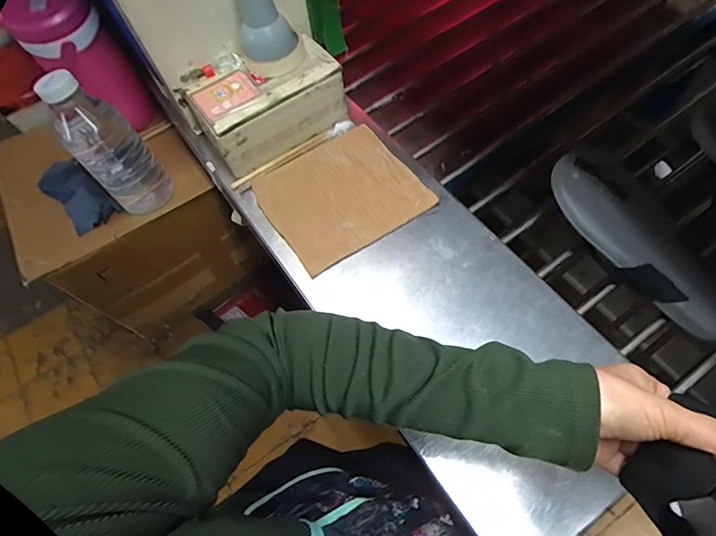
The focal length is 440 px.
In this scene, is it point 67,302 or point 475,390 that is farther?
point 67,302

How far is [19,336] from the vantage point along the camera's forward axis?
1431 mm

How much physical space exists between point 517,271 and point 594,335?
4.23 inches

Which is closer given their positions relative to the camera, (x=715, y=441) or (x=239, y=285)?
(x=715, y=441)

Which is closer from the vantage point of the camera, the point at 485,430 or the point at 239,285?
the point at 485,430

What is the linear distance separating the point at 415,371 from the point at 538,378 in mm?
75

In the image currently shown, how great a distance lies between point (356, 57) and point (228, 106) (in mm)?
294

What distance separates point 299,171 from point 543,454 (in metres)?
0.474

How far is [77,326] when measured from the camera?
146.8cm

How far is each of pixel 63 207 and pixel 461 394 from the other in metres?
0.773

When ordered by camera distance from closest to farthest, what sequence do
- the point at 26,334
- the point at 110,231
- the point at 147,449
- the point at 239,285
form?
the point at 147,449
the point at 110,231
the point at 239,285
the point at 26,334

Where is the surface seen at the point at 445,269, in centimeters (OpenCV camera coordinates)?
(10.5, 0.1, 52.9)

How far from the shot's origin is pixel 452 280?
1.706 ft

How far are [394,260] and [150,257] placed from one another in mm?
476

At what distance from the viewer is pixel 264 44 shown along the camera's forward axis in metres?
0.578

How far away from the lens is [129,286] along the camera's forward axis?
800 mm

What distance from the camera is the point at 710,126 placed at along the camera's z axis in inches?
21.11

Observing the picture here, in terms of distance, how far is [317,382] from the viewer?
318 millimetres

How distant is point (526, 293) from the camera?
508mm

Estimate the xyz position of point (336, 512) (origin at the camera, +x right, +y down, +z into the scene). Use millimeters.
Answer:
(-21, 243, 435)

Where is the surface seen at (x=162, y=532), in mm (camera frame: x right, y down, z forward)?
(-80, 108, 180)

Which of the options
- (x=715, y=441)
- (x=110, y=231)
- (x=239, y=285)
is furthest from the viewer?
(x=239, y=285)

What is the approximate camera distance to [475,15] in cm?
83.0
